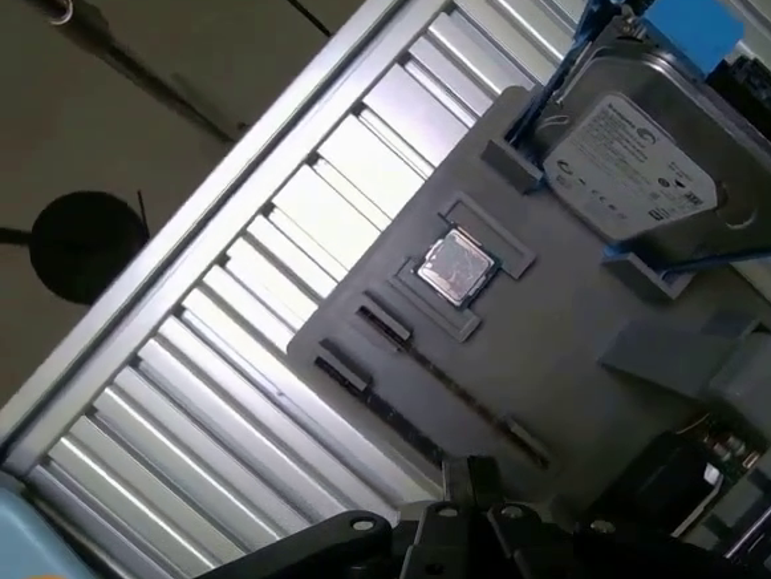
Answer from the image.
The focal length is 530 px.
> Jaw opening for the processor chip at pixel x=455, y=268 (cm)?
3.5 cm
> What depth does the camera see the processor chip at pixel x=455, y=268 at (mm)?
290 mm
